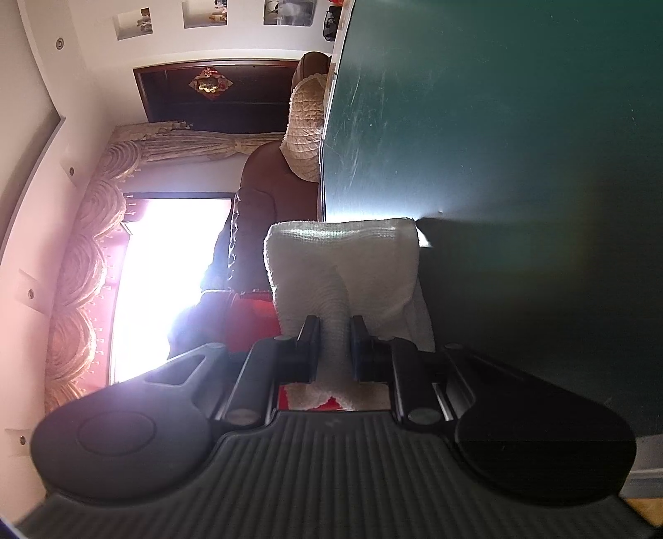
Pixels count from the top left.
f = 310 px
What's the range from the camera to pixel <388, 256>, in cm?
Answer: Roughly 14.2 cm from the viewpoint.
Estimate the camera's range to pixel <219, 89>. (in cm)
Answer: It's 262.3 cm away.
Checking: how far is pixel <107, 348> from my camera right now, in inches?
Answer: It's roughly 92.5 in from the lens.
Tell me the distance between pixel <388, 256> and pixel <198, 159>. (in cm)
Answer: They're about 303.2 cm apart.
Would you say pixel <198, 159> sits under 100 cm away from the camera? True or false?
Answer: False
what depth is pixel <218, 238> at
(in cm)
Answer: 208.6 cm or so.
